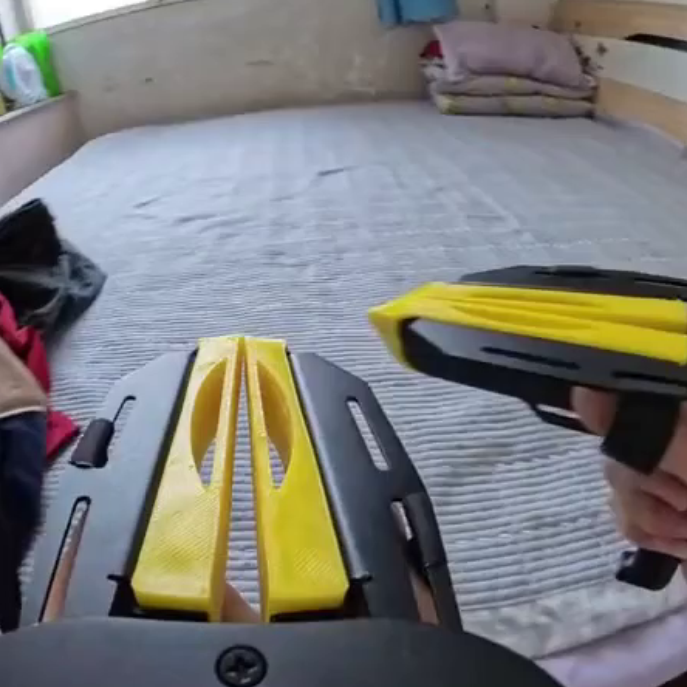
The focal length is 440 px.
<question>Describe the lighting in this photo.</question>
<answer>Soft daylight comes in from a window at the upper left.</answer>
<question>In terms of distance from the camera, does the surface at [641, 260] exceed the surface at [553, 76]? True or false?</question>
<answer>False</answer>
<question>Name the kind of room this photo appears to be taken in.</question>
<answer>A bedroom</answer>
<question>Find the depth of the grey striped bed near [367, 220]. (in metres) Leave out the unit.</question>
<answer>0.746</answer>
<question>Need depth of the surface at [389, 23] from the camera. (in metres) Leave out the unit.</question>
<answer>1.618</answer>
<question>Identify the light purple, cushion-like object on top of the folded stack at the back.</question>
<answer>It is a pillow.</answer>
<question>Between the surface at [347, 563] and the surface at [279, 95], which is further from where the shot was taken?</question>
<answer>surface at [279, 95]</answer>
